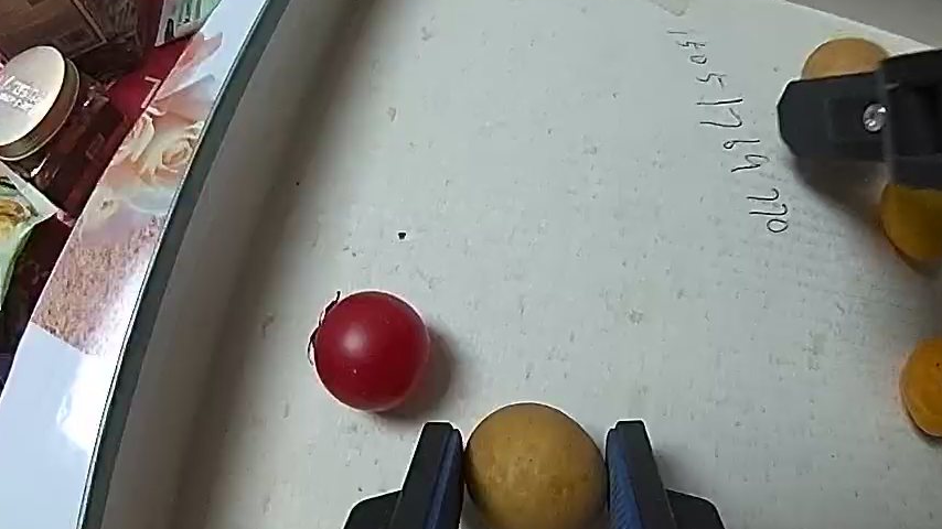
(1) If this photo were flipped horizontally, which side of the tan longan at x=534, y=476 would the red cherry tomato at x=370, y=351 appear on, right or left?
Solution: Right.
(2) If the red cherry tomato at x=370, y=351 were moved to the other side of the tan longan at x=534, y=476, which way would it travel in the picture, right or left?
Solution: Right.
